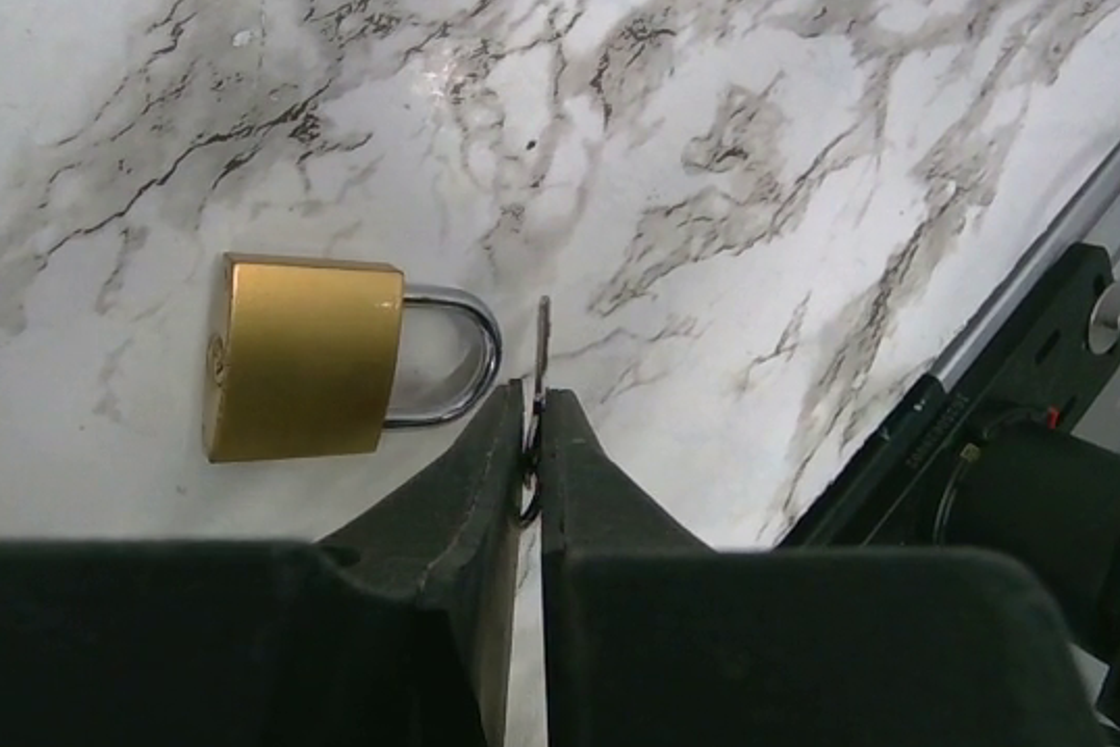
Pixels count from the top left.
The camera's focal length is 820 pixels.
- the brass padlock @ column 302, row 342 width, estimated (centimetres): 4
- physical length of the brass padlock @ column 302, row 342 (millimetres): 60
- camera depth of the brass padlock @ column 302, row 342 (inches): 6
